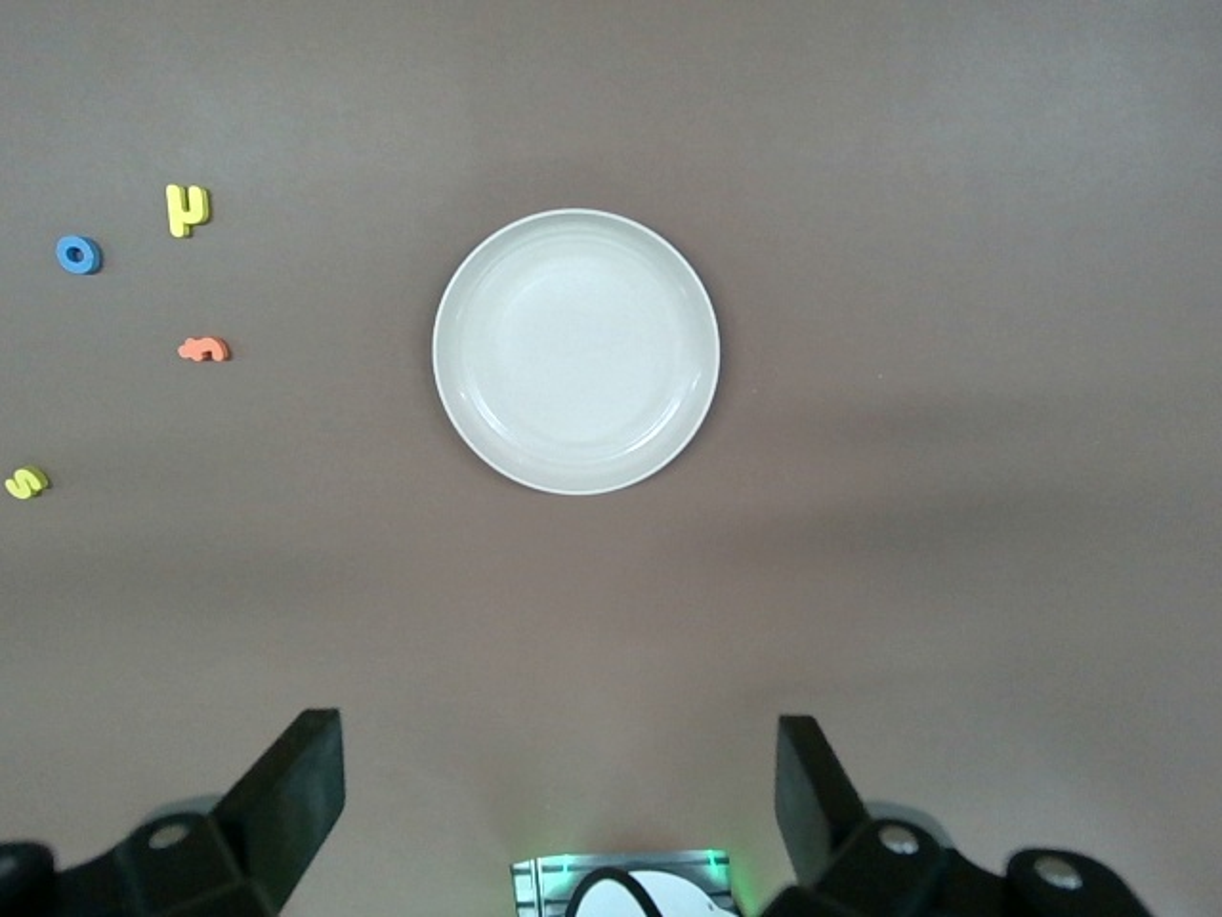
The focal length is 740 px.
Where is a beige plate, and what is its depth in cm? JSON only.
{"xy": [573, 350], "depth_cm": 52.9}
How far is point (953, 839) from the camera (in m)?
0.659
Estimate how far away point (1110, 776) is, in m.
0.642
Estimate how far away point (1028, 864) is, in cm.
9.8
